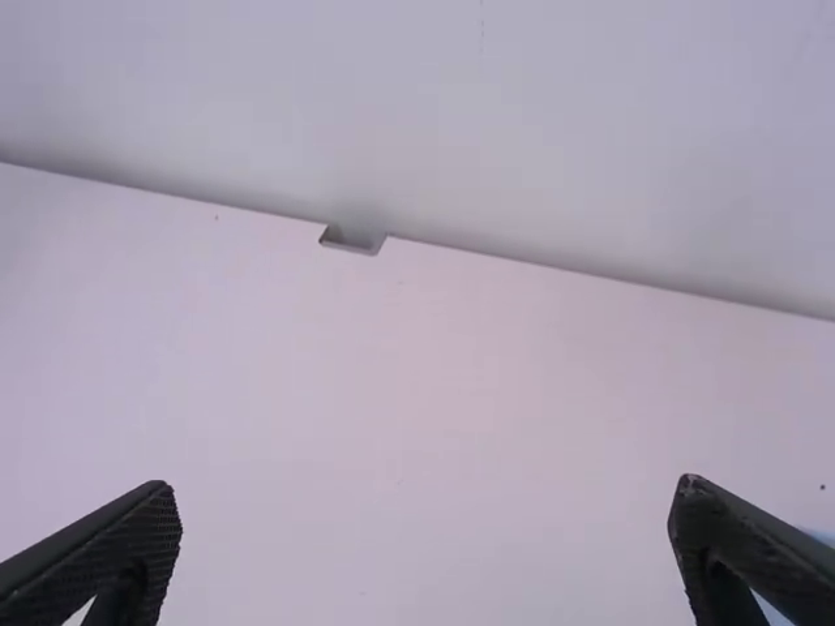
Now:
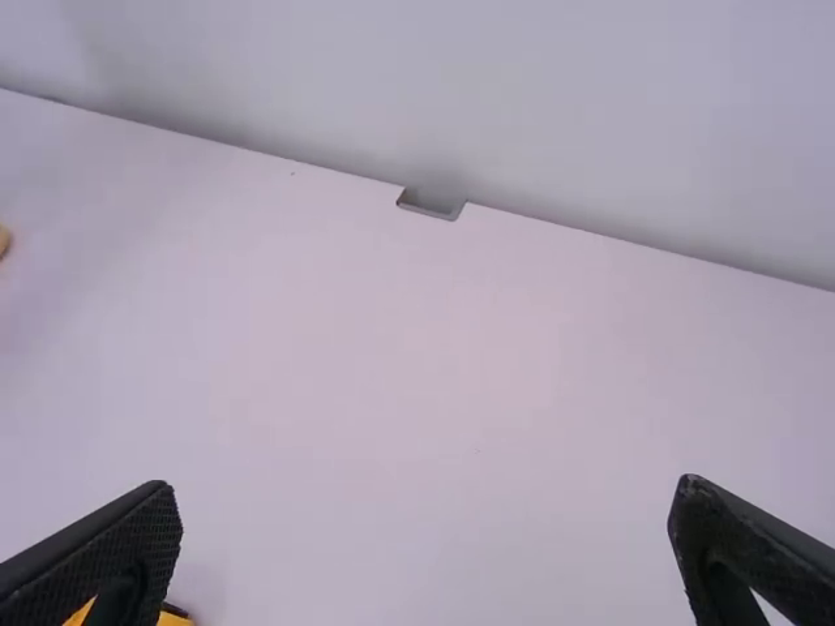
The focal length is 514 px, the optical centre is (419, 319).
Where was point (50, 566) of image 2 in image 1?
on the gripper
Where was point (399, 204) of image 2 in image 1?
[322, 242]
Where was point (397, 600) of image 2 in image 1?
out of view
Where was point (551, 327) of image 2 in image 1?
[469, 353]
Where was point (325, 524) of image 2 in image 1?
[250, 568]
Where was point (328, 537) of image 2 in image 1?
[252, 581]
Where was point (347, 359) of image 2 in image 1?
[271, 398]
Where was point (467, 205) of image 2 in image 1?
[388, 239]
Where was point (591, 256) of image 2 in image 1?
[506, 281]
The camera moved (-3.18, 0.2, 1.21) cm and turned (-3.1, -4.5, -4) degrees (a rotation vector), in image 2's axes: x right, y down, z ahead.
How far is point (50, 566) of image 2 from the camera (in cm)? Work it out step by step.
Match in image 1: it moves with the camera, so can't triangulate
Estimated depth ≈ 6.5 cm
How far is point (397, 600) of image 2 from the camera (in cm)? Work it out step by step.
Match in image 1: out of view, so can't triangulate
Estimated depth ≈ 30.2 cm
